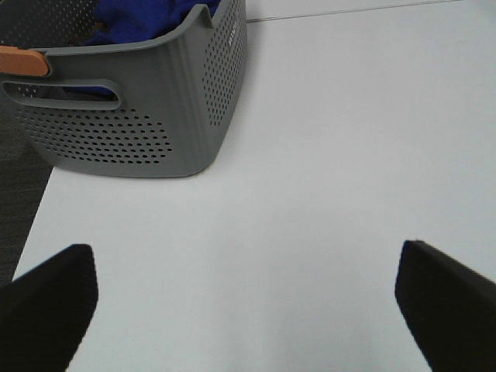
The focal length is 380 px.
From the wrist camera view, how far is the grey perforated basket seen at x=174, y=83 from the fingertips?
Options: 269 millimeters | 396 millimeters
269 millimeters
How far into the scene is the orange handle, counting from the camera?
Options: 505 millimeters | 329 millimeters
329 millimeters
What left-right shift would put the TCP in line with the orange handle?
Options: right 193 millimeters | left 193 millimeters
left 193 millimeters
